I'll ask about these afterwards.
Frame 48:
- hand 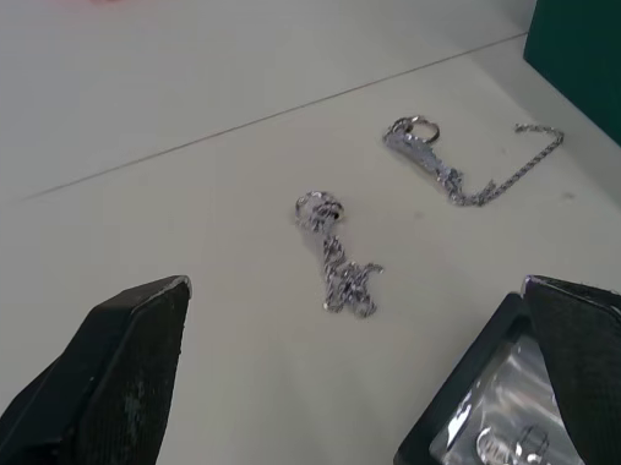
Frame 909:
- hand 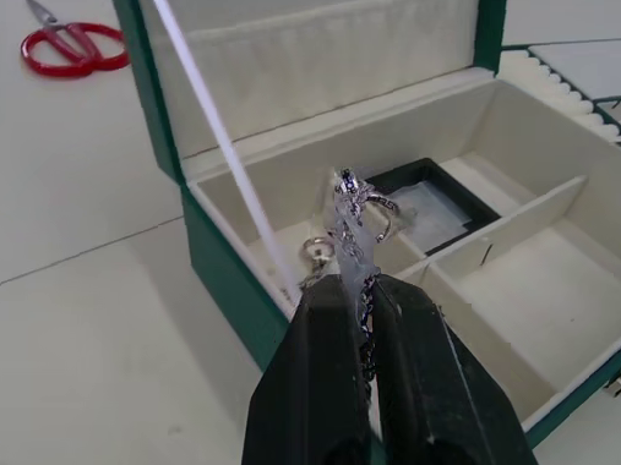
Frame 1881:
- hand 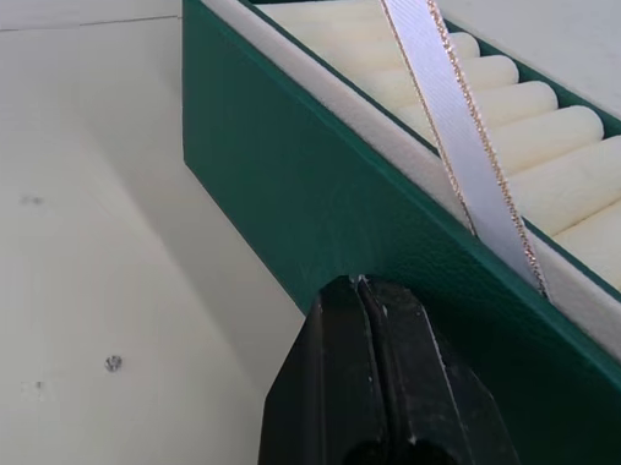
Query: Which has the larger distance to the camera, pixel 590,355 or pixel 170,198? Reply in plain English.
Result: From the camera's viewpoint, the farther of pixel 590,355 and pixel 170,198 is pixel 170,198.
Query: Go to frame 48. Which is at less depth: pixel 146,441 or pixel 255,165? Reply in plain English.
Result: When pixel 146,441 and pixel 255,165 are compared by distance to the camera, the closer is pixel 146,441.
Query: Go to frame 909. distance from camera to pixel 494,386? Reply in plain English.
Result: The distance from the camera to pixel 494,386 is 66 mm.
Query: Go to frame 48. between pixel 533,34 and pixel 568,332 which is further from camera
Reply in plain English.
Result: From the camera's viewpoint, the farther of pixel 533,34 and pixel 568,332 is pixel 533,34.
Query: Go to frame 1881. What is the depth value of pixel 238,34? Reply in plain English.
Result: Along the camera's viewing axis, pixel 238,34 is 124 mm out.
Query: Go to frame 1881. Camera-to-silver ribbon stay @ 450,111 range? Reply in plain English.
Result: The silver ribbon stay @ 450,111 is at a depth of 74 mm.
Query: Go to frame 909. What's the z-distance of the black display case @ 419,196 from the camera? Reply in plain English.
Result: The black display case @ 419,196 lies at roughly 294 mm from the camera.
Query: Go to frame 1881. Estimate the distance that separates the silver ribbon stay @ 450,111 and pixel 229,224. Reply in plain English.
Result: Between the silver ribbon stay @ 450,111 and pixel 229,224, the distance is 93 mm.
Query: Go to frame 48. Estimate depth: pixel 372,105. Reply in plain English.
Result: Pixel 372,105 sits 257 mm from the camera.
